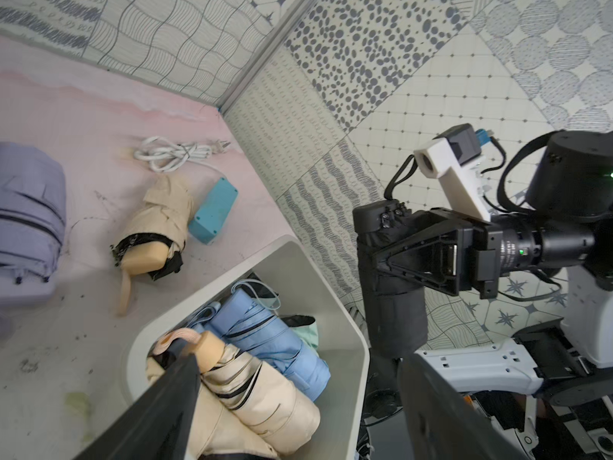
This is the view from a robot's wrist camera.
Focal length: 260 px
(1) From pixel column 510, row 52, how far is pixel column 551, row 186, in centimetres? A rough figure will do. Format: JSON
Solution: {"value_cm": 50}
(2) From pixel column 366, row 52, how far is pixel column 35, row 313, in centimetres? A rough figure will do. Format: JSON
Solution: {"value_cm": 78}
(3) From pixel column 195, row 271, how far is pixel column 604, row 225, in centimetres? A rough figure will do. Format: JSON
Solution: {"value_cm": 49}
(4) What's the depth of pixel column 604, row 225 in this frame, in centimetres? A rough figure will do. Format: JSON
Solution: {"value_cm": 25}
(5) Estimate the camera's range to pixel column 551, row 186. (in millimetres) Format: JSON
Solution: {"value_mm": 235}
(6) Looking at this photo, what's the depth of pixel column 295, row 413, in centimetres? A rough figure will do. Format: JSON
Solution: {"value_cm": 27}
